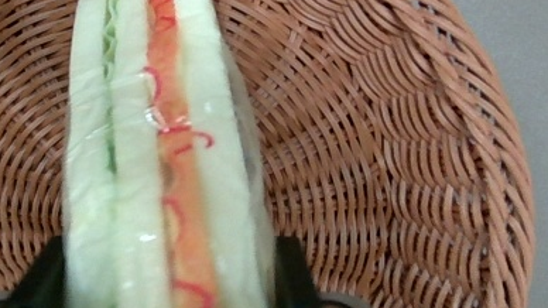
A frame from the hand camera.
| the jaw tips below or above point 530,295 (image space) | above |
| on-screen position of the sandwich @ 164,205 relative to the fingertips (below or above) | above |
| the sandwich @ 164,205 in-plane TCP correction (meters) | 0.00 left, then 0.03 up |
